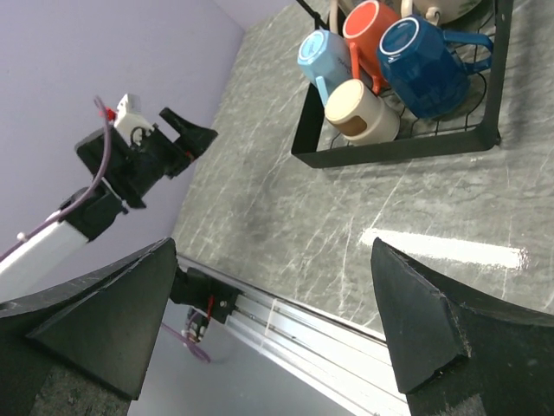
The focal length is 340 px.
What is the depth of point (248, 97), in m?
0.883
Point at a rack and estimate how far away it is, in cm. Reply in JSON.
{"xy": [456, 133], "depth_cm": 36.4}
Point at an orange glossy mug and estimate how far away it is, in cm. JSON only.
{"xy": [366, 23], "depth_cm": 44.0}
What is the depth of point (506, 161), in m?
0.384
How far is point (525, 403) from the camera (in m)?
0.058
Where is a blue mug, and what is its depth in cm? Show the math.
Pixel: (426, 73)
Edge pixels: (418, 116), (442, 29)
Size in pixels = √((442 - 418)² + (116 - 29)²) = 90 px
Actual size ≈ 10.5 cm
Depth = focal length × actual size / size in pixels = 340 × 10.5 / 90 = 39.7 cm
